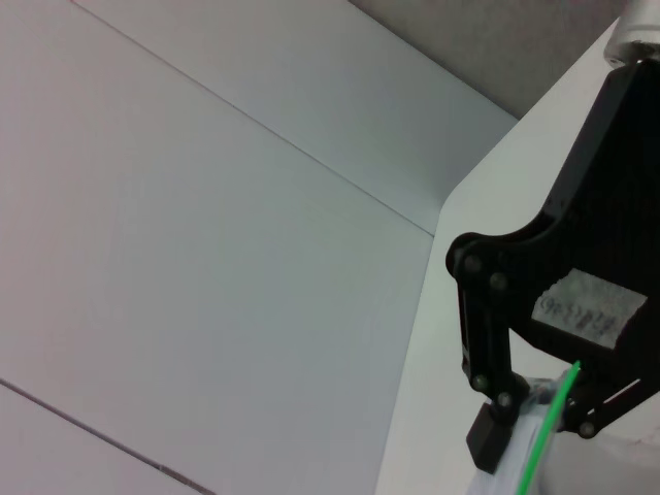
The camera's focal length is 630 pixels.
The depth of the spot at pixel column 394, row 285 is 613 mm.
Of the spot at pixel column 482, row 138 and the spot at pixel column 90, row 481, the more remote from the camera is the spot at pixel column 482, row 138.
The z-distance from the camera to the spot at pixel column 406, row 270 is 633 mm.
Measured from the camera, the spot at pixel column 518, row 87 is 846 mm away.
The spot at pixel column 466, row 83 sits 855 mm from the camera.
The Euclidean distance from the spot at pixel column 406, row 270 to the spot at pixel column 394, row 285 measures 28 mm.
From the viewpoint of this photo, the spot at pixel column 360, row 53 is 777 mm away.
